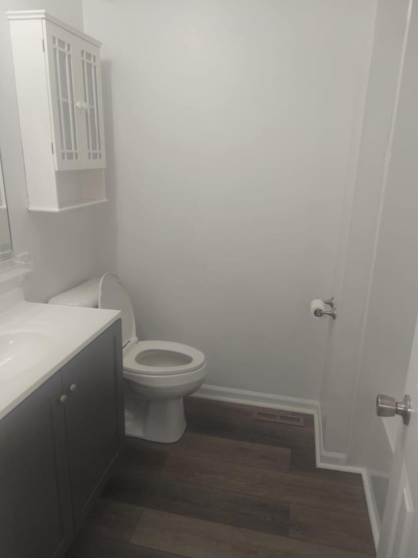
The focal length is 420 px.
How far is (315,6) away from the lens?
2051mm

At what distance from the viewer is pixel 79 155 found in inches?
80.6

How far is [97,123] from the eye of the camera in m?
2.20

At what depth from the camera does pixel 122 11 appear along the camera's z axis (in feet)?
7.39

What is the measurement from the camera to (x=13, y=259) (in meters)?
1.86

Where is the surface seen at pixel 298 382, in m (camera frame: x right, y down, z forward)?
(0.56, 0.64, 2.62)

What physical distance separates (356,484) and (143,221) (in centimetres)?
182

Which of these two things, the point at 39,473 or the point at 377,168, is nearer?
the point at 39,473

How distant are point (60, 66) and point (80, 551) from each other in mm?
2041

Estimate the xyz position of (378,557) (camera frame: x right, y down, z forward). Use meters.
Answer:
(0.45, 0.74, 1.12)

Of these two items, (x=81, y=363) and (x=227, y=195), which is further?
(x=227, y=195)

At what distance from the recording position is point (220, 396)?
275 centimetres

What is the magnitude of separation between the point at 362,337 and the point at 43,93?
5.84ft

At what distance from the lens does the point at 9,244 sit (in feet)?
6.02

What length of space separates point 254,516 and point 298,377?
923mm

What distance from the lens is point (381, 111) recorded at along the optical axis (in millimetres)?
1780

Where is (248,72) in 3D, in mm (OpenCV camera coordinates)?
(207, -1072, 2201)

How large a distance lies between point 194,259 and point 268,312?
1.78ft

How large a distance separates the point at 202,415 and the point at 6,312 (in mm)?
1334

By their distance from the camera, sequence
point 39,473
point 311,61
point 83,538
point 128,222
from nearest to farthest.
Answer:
point 39,473 < point 83,538 < point 311,61 < point 128,222

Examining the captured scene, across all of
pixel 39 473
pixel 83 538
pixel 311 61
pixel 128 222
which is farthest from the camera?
pixel 128 222

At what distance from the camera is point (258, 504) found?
1939 mm

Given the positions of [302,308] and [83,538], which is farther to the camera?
[302,308]
